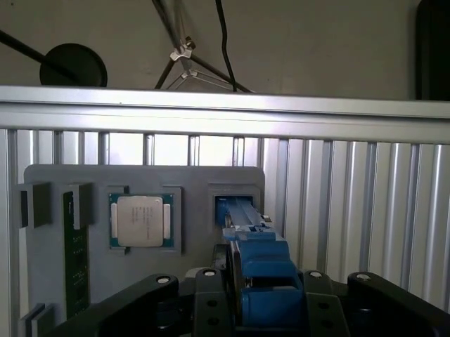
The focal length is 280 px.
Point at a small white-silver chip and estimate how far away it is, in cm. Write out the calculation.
Position in the image: (139, 212)
Endpoints: (140, 196), (140, 246)
Size in pixels = 246 - 196 = 50 px
Real size ~ 4.2 cm
Depth = focal length * real size / size in pixels = 280 * 4.2 / 50 = 23.5 cm
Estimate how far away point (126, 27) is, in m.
1.047
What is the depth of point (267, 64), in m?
1.048
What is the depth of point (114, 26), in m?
1.046
